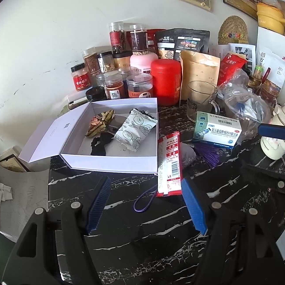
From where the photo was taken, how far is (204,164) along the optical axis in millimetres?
294

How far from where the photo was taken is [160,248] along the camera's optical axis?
0.184 m

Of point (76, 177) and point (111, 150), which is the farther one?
point (111, 150)

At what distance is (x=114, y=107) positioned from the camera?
1.429ft

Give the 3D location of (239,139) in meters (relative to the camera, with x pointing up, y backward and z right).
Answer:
(0.007, -0.315, 0.280)

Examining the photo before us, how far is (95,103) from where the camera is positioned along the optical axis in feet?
1.398

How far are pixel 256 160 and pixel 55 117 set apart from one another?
0.841m

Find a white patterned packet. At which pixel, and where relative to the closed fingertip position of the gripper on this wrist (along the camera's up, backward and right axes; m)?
(134, 131), offset (0.059, -0.186, -0.023)

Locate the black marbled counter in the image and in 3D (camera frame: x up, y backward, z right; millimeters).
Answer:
(148, 230), at (-162, -210, 10)

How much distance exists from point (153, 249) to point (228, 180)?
218 millimetres

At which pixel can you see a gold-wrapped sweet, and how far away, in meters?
[99,126], 0.366 meters

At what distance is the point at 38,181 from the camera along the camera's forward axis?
605 millimetres

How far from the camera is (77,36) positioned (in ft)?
1.220

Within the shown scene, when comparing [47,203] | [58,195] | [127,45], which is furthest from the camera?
[47,203]

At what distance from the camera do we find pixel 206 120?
28.9 centimetres

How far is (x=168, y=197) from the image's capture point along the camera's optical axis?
0.827 feet

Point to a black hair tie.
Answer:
[101, 143]

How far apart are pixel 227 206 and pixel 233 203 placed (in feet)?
0.063

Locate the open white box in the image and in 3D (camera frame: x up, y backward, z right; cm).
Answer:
(113,163), at (-4.4, -27.7, -6.1)

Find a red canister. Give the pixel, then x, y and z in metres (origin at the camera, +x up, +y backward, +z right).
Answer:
(166,82), at (0.192, -0.397, 0.075)

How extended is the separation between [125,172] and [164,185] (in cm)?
9.7

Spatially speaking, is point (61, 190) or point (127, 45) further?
point (127, 45)

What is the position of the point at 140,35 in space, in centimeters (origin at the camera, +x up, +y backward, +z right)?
(36.6, -35.2, -1.1)
